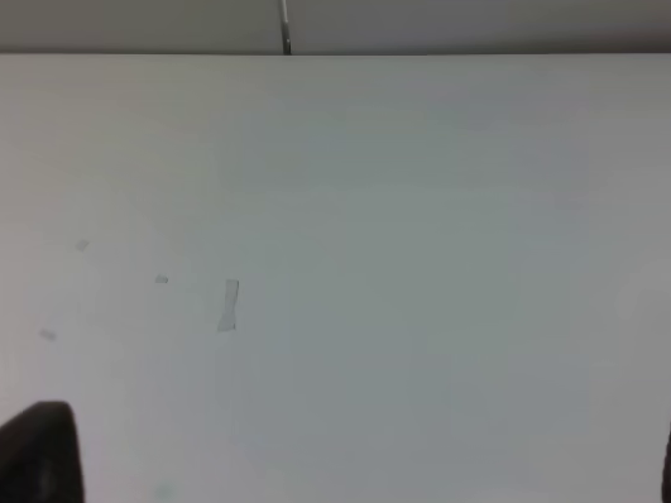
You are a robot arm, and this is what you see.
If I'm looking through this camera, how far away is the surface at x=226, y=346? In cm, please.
44.7 centimetres
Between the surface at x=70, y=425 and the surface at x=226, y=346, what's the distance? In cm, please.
33.4 centimetres
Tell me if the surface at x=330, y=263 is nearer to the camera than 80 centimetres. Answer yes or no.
yes
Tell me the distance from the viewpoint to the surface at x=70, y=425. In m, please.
0.116 metres
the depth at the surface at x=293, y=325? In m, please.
0.456 metres
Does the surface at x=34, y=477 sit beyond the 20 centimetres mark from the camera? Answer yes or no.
no
